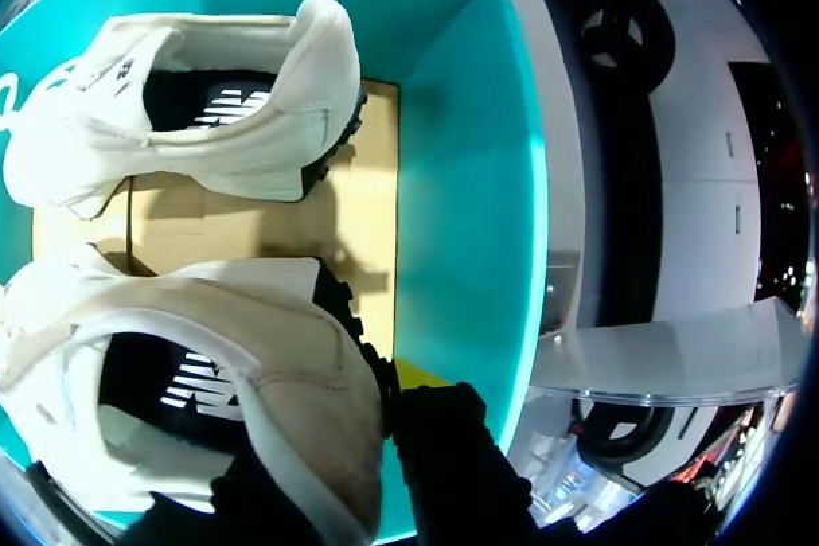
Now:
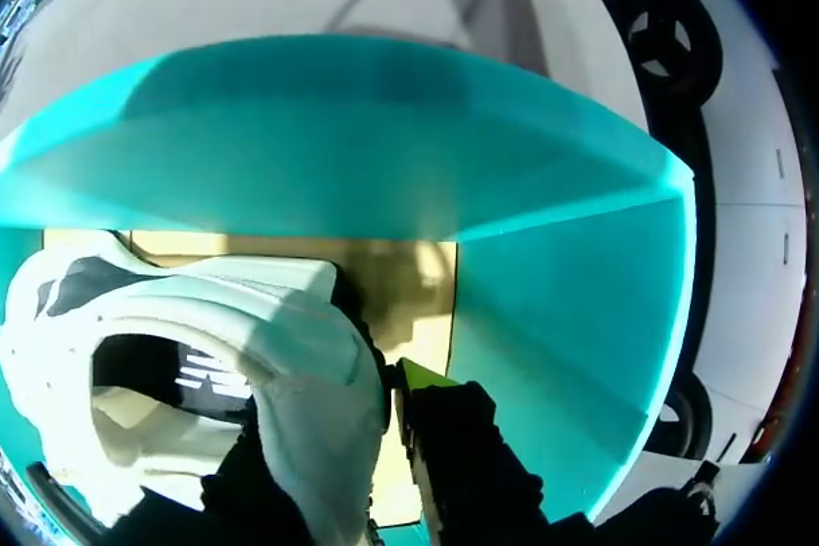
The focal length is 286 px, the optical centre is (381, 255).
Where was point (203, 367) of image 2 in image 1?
[213, 112]
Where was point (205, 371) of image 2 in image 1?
[213, 114]
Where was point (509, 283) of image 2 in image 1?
[432, 72]
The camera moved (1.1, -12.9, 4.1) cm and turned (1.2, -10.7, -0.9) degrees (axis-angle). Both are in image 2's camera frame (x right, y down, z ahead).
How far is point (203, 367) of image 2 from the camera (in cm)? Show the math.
In image 1: (213, 112)
Lens distortion: too large to triangulate
Depth ≈ 10.2 cm
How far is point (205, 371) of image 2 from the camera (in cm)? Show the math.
In image 1: (213, 114)
Lens distortion: too large to triangulate
Depth ≈ 10.1 cm
